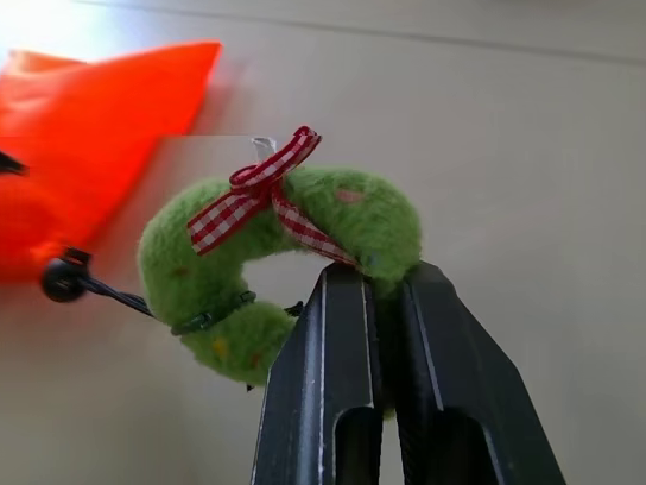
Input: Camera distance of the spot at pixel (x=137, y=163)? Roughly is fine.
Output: 0.26 m
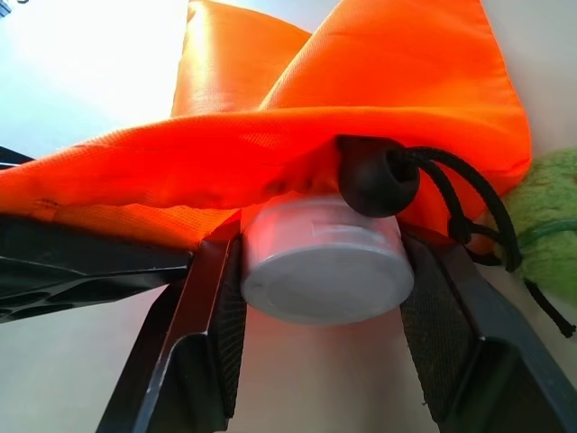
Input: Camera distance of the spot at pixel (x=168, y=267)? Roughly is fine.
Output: 0.08 m
